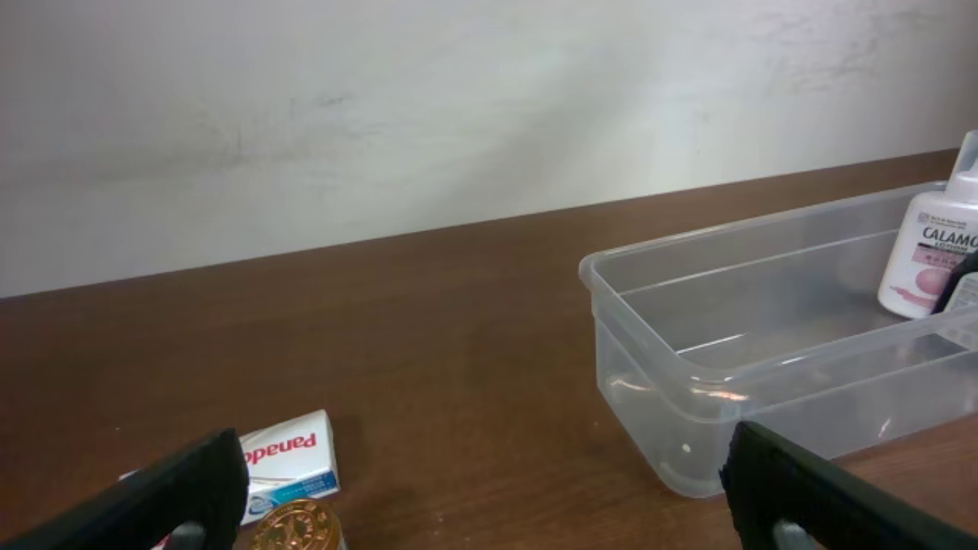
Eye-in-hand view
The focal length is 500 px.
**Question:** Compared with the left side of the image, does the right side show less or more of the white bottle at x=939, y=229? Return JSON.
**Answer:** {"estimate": "more"}

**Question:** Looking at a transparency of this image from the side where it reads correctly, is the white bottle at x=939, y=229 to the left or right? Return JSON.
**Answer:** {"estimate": "right"}

